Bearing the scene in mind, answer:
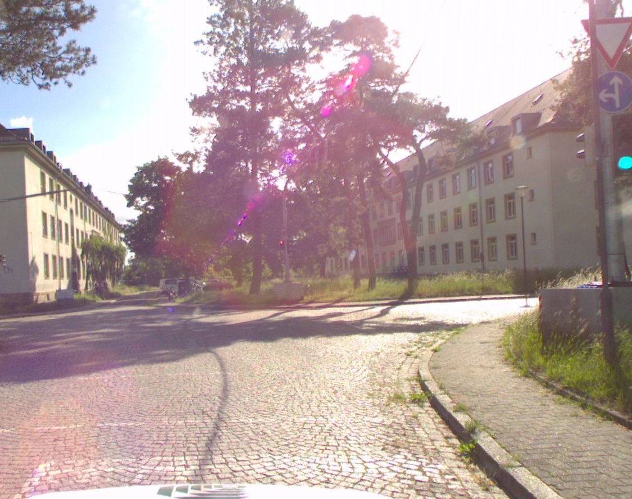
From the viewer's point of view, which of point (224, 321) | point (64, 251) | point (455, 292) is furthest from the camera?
point (64, 251)

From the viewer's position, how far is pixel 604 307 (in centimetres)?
787

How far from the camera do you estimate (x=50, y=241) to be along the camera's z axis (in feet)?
142

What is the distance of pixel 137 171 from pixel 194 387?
44.3 metres

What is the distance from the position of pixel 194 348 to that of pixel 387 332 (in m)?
5.47

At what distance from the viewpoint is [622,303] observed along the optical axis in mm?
8213

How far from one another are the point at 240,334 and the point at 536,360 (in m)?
7.98

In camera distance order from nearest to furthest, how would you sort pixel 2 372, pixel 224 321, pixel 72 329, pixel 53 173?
pixel 2 372
pixel 72 329
pixel 224 321
pixel 53 173

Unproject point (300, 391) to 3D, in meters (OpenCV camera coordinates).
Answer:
(-0.25, 1.84, 7.18)

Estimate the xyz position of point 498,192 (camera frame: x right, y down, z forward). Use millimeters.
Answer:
(15388, -4928, 54239)

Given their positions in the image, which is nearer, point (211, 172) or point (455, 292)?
point (455, 292)

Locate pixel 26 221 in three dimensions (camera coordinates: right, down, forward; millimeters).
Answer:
(-21444, -2120, 36823)

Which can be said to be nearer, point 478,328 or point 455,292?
point 478,328

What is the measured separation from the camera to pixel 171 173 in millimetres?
48715

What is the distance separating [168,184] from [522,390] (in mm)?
45162

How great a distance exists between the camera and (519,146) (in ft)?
168

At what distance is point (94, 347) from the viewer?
1195 cm

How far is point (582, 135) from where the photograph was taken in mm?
9400

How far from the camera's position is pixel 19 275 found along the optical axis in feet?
120

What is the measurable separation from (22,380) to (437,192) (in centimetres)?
6059

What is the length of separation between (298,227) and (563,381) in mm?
32968

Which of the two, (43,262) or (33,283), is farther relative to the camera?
(43,262)

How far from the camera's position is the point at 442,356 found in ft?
32.5
